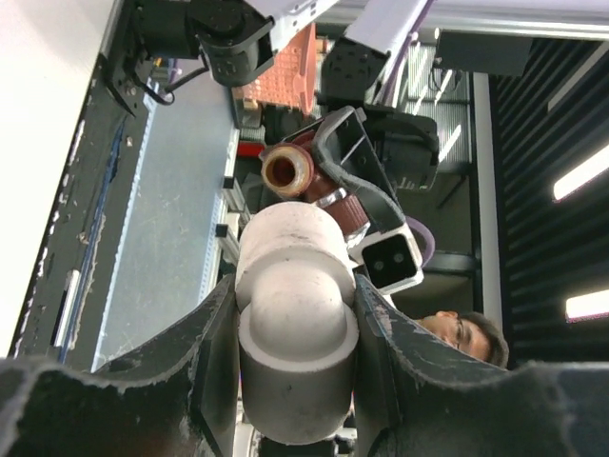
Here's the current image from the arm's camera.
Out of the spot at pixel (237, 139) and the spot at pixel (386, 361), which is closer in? In the comparison between the spot at pixel (237, 139) and the spot at pixel (386, 361), the closer to the camera is the spot at pixel (386, 361).
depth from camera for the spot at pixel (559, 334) The spot at pixel (559, 334) is at a depth of 315.2 cm.
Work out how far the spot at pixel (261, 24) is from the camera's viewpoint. The distance from the camera to the spot at pixel (261, 24) is 42.6 cm.
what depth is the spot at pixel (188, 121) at From where the picture was taken, the spot at pixel (188, 121) is about 66.1 cm away.
